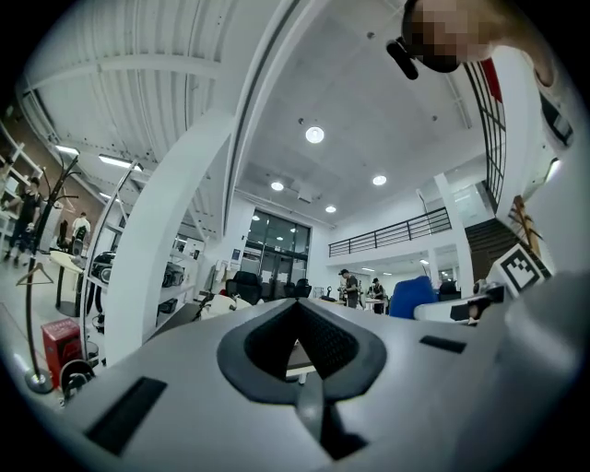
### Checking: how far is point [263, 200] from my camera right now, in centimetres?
It's about 653 centimetres away.

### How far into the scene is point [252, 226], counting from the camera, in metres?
Around 6.78 metres.

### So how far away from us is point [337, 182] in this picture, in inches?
Approximately 251 inches.

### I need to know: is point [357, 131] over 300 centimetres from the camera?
yes

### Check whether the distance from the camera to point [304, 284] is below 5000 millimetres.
yes

